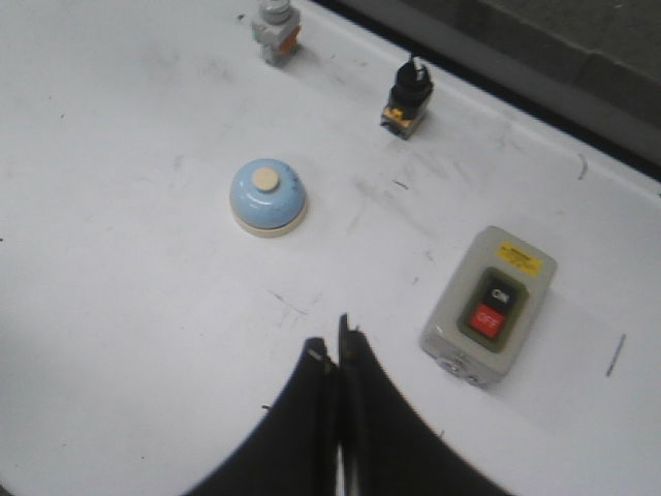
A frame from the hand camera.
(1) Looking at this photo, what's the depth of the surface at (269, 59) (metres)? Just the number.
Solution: 0.477
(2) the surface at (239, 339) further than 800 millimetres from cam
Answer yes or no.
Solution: No.
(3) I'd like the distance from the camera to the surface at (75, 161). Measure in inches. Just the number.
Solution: 16.8
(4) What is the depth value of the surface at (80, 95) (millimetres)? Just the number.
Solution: 452
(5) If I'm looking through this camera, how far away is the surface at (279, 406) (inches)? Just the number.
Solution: 3.3
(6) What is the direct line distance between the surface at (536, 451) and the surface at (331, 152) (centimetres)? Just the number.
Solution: 27.9
